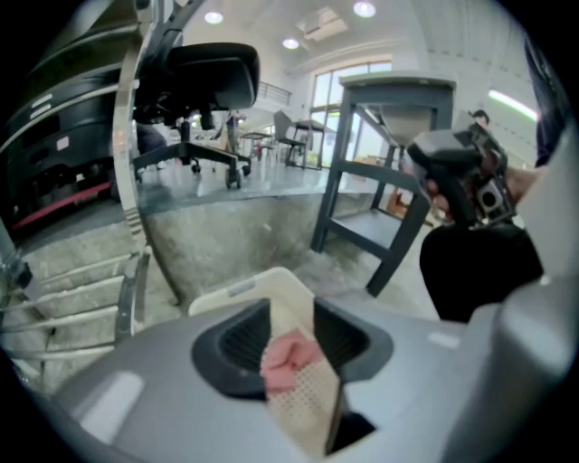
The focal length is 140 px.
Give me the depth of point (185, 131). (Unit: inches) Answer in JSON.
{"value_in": 15.8}
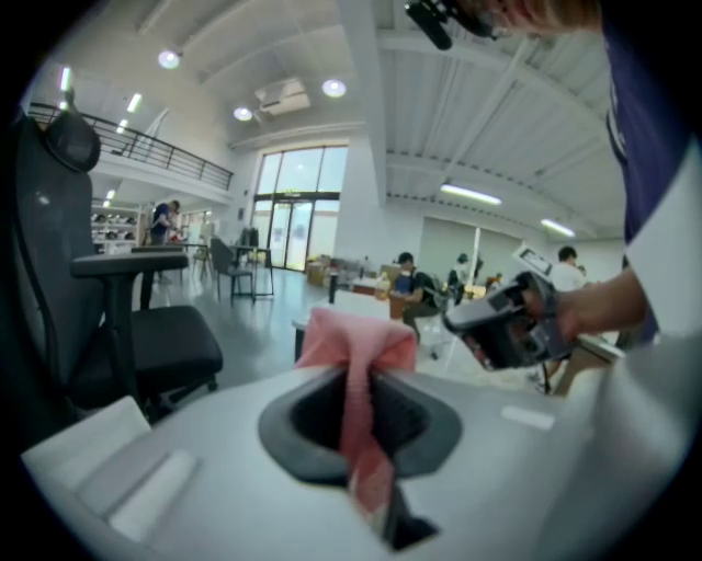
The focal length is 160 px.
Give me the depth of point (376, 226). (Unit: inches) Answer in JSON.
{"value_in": 165.9}
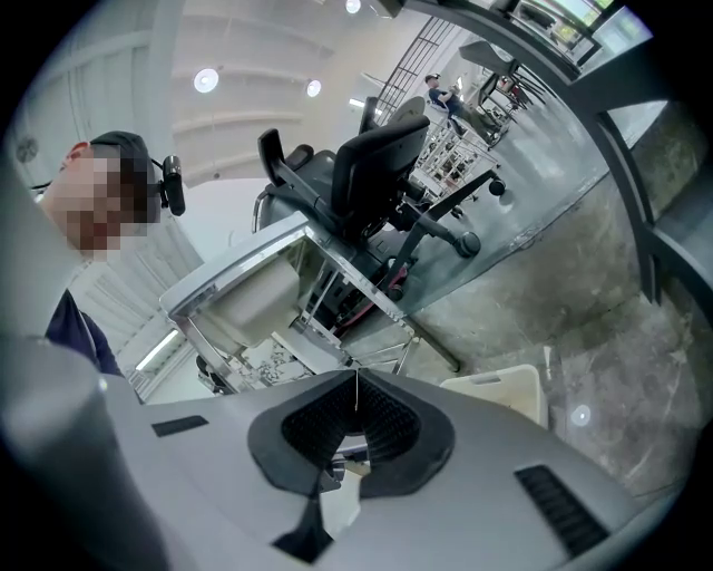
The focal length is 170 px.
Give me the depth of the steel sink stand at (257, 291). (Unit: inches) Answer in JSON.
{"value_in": 16.5}
